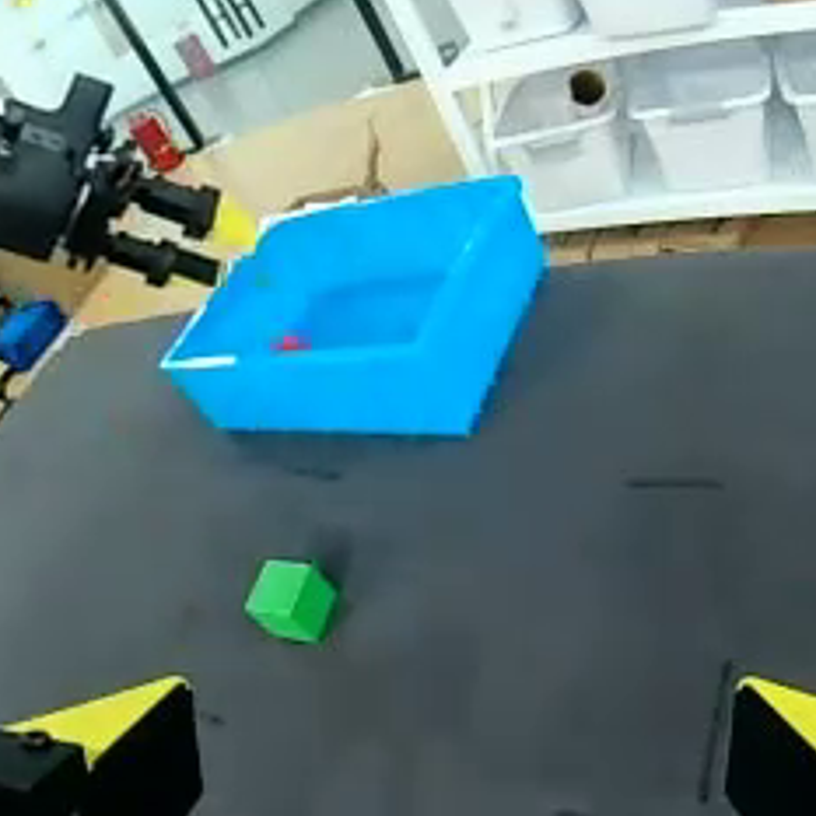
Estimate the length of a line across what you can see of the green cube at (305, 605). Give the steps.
Real size ≈ 4.6 cm
Opposite edges: (253, 579), (335, 620)
Size in pixels = √((335 − 253)² + (620 − 579)²) = 92 px
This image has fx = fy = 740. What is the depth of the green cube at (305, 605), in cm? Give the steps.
Depth = focal length × real size ÷ size in pixels = 740 × 4.6 ÷ 92 = 37.0 cm
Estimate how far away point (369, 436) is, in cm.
45.0
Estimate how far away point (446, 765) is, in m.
0.29
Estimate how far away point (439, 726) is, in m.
0.30
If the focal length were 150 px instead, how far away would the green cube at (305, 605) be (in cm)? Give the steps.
Depth = focal length × real size ÷ size in pixels = 150 × 4.6 ÷ 92 = 7.5 cm
